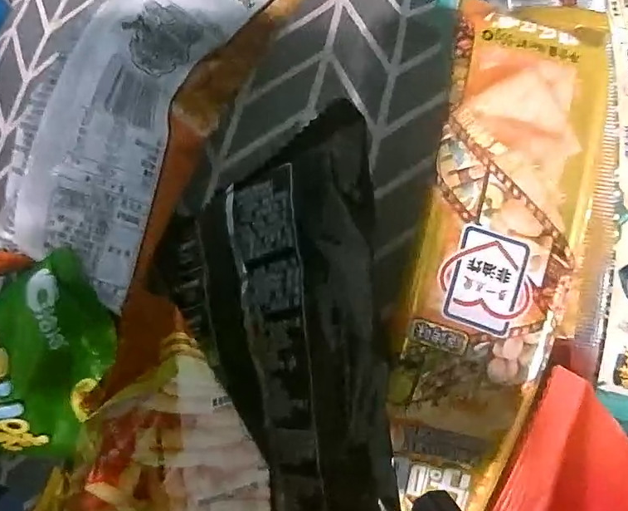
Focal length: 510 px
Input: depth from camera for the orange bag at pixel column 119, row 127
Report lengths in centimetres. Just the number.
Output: 14.9
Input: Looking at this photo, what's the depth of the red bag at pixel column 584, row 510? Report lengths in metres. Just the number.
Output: 0.117
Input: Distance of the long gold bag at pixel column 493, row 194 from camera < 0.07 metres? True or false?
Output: False
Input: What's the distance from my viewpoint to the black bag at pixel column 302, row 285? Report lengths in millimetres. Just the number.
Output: 127
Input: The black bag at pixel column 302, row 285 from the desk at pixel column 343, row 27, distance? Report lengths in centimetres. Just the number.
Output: 13.1
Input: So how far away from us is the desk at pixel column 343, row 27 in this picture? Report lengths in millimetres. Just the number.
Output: 204
